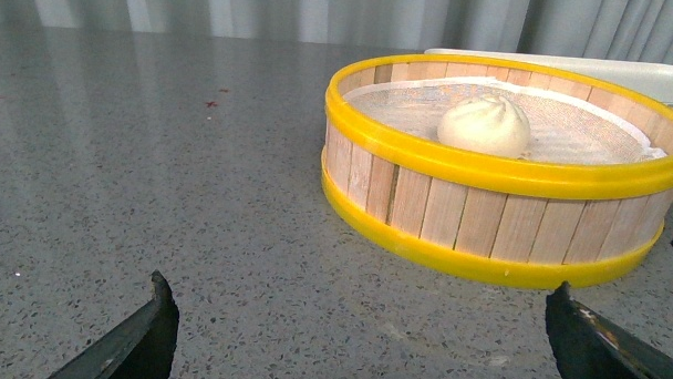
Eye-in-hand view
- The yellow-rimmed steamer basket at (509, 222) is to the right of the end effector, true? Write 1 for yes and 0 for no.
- 1
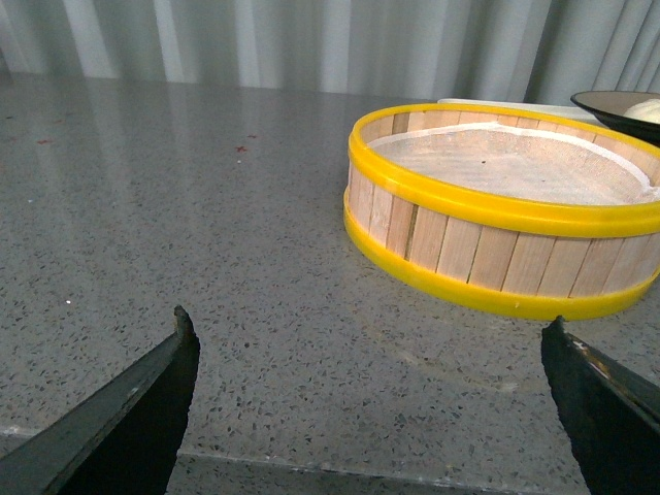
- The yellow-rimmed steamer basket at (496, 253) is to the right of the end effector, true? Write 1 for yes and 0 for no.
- 1
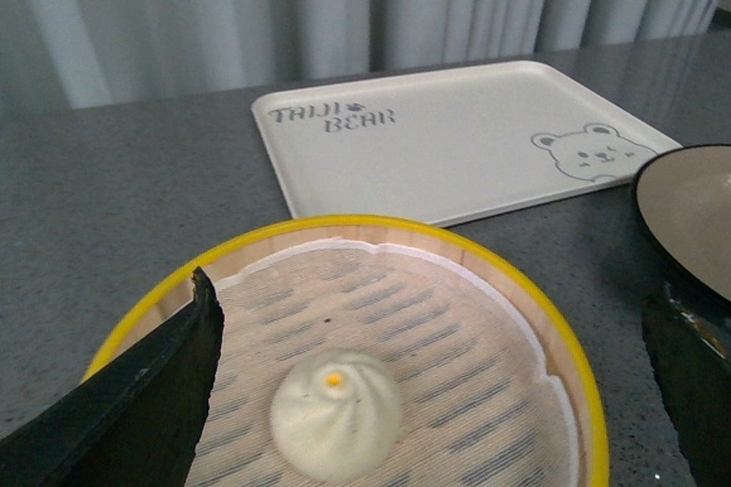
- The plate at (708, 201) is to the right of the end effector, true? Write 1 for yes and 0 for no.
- 1
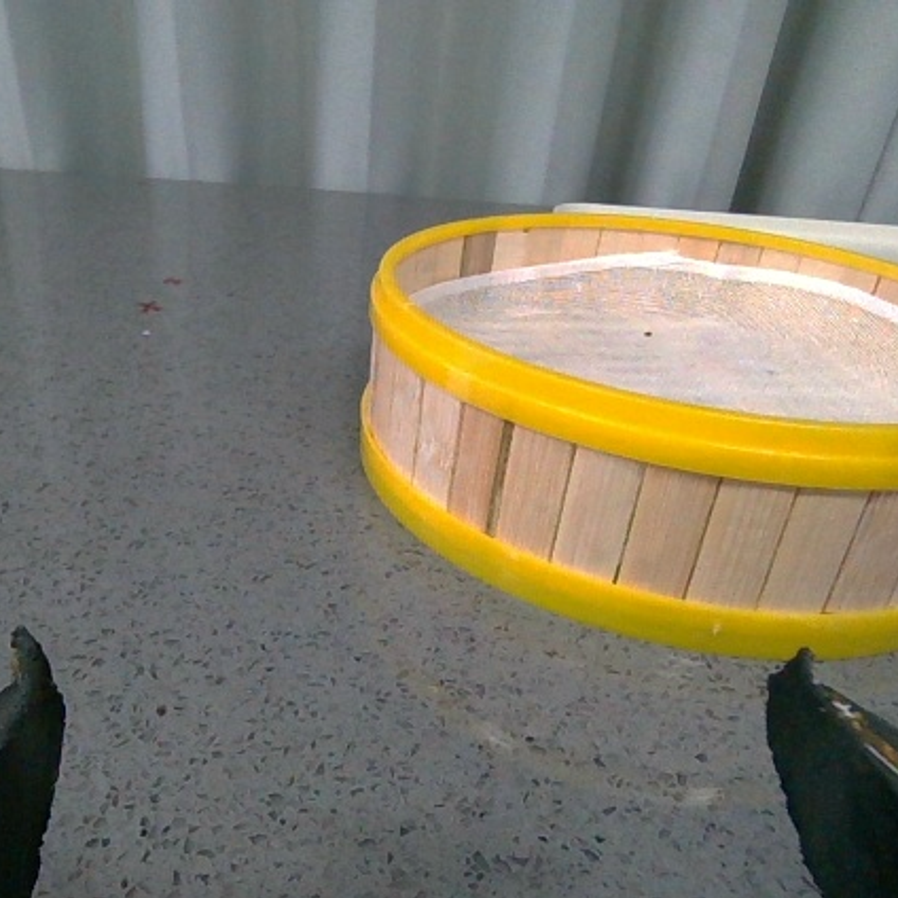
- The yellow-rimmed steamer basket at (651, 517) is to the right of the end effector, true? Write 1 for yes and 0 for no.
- 1
